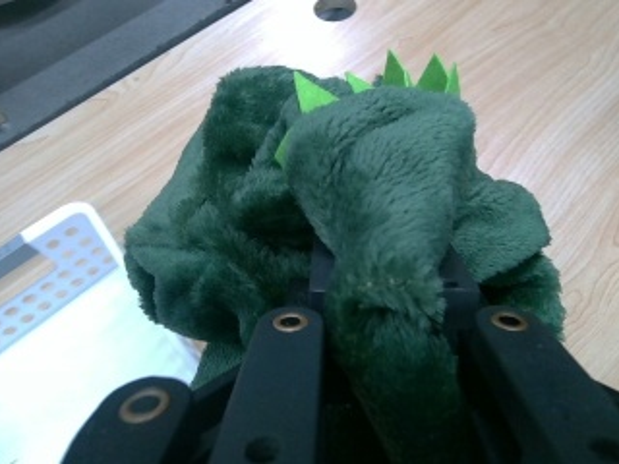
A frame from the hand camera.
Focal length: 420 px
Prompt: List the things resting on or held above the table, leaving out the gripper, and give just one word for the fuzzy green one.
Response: Plush

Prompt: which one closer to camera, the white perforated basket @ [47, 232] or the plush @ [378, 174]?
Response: The plush

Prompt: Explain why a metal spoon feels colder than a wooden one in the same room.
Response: Metal conducts heat away from your hand faster than wood does.

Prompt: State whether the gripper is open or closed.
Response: The gripper is partly closed, with green plush fabric between its fingers.

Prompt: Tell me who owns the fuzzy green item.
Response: Can't tell from the photo.

